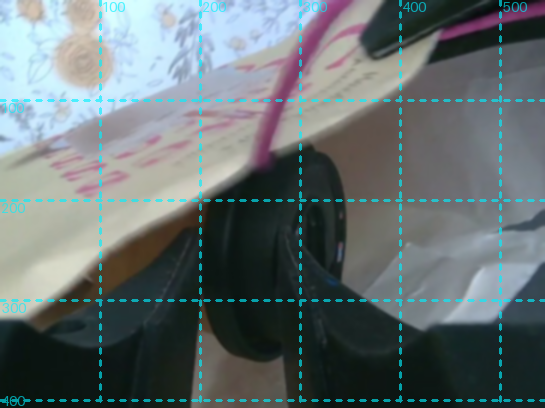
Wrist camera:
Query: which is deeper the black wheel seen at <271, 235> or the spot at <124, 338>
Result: The black wheel seen at <271, 235>.
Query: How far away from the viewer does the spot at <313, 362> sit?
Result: 73 mm.
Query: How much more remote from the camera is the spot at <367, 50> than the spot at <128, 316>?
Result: 66 mm.
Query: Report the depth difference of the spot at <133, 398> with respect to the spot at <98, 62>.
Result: -298 mm.
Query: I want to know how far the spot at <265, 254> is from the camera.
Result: 147 mm.
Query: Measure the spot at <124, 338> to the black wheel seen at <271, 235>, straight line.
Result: 86 mm.
